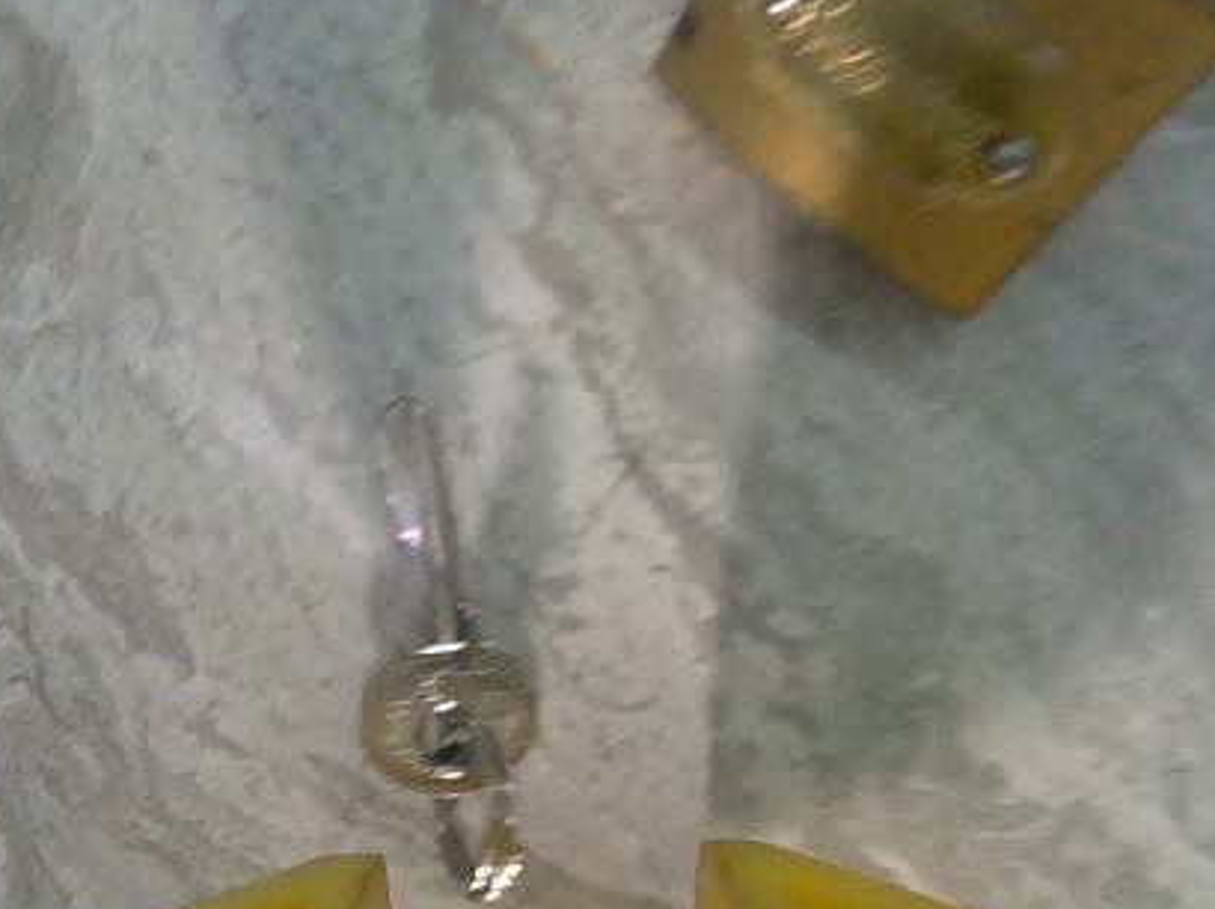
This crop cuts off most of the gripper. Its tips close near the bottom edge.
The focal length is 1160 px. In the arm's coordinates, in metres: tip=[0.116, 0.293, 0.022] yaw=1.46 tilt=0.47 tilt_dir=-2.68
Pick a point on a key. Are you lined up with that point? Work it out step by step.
Key: at (441, 702)
Spot straight below the gripper: (570, 863)
Offset right in the picture: about -0.011 m
Offset up in the picture: about 0.014 m
Picture right, in the arm's axes = (cos(yaw), sin(yaw)) = (cos(1.46), sin(1.46)) = (0.111, 0.994)
Picture up, in the arm's axes = (-sin(yaw), cos(yaw)) = (-0.994, 0.111)
Move = offset right * picture right + offset up * picture up = -0.011 * (0.111, 0.994) + 0.014 * (-0.994, 0.111) = (-0.015, -0.009) m
Target = tip + move = (0.116, 0.293) + (-0.015, -0.009) = (0.101, 0.284) m
Distance to move = sqrt((-0.015)^2 + (-0.009)^2) = 0.017 m
Lined up (within 0.02 m)? 0.017 < 0.02, so yes
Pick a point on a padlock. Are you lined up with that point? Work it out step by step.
Padlock: at (946, 78)
Spot straight below the gripper: (570, 863)
Offset right in the picture: about 0.030 m
Offset up in the picture: about 0.060 m
Picture right, in the arm's axes = (cos(yaw), sin(yaw)) = (cos(1.46), sin(1.46)) = (0.111, 0.994)
Picture up, in the arm's axes = (-sin(yaw), cos(yaw)) = (-0.994, 0.111)
Move = offset right * picture right + offset up * picture up = 0.030 * (0.111, 0.994) + 0.060 * (-0.994, 0.111) = (-0.056, 0.036) m
Target = tip + move = (0.116, 0.293) + (-0.056, 0.036) = (0.060, 0.329) m
Distance to move = sqrt((-0.056)^2 + 0.036^2) = 0.067 m
Lined up (within 0.02 m)? 0.067 >= 0.02, so no
